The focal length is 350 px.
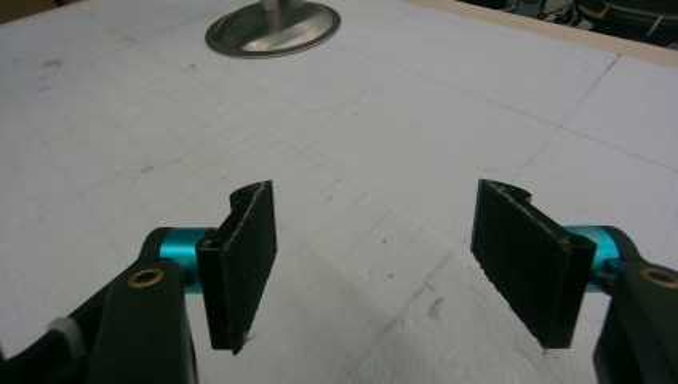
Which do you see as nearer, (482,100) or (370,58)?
(482,100)

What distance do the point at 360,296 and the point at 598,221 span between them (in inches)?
5.11

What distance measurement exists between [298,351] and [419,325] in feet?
0.17

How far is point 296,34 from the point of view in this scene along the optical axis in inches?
13.89

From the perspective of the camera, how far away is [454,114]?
25.0 cm

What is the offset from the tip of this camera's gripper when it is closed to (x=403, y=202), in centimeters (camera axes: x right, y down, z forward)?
(2.8, 0.0, 8.4)

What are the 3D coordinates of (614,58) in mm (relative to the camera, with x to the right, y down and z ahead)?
(229, -110, 286)

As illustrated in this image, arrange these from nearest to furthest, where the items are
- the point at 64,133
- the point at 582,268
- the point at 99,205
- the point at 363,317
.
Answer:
the point at 582,268
the point at 363,317
the point at 99,205
the point at 64,133

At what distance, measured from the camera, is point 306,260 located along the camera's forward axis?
175 mm

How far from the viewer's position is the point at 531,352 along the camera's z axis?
13.8cm

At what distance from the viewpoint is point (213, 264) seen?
0.225ft

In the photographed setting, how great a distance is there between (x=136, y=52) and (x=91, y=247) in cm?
26.1

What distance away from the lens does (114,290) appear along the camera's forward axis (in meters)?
0.06

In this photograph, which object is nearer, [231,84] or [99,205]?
[99,205]

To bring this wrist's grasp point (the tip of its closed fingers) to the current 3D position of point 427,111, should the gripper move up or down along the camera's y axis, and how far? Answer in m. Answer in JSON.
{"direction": "up", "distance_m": 0.066}

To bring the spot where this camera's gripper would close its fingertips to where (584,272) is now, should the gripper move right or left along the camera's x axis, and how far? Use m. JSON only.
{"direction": "right", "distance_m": 0.039}

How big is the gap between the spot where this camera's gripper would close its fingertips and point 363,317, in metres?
0.06

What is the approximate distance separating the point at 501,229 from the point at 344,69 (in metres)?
0.25

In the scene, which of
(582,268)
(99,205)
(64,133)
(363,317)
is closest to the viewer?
(582,268)

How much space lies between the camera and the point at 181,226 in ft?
0.65

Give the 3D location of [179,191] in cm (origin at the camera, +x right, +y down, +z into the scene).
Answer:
(-9.9, 0.0, 21.6)

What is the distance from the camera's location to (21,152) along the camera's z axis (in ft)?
0.84

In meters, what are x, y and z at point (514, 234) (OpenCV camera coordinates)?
(0.042, 0.010, 0.083)

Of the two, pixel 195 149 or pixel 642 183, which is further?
pixel 195 149

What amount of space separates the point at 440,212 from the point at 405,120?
0.09 meters

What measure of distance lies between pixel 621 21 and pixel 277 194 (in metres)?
1.03

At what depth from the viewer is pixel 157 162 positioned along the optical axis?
0.24 meters
